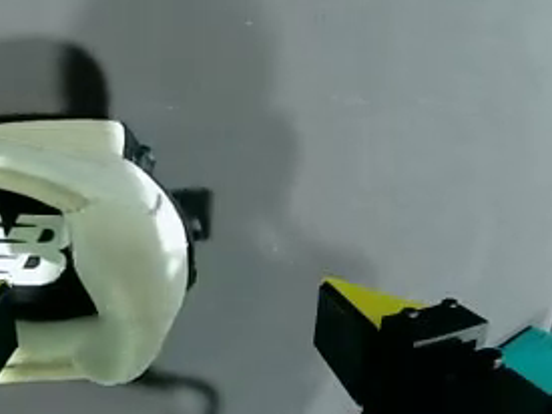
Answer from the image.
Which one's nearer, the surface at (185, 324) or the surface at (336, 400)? the surface at (185, 324)
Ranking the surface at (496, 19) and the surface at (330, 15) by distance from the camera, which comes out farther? the surface at (496, 19)
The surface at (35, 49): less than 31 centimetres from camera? yep
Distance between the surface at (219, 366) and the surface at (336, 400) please about 11.0 centimetres
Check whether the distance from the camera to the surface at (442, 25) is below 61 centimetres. yep
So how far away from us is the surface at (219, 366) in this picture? about 25.0 centimetres
